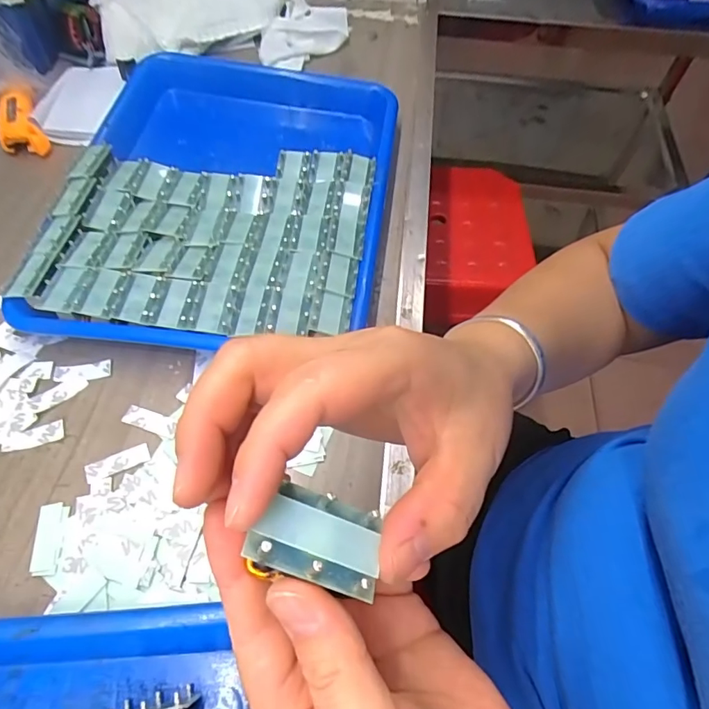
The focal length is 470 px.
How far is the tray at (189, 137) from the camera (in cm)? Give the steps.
Edges: (10, 288), (376, 286)
Real span ≈ 29.6 cm
Span in pixels = √((376 − 10)² + (288 − 286)²) = 366 px
Depth = focal length × real span / span in pixels = 470 × 29.6 / 366 = 38.0 cm
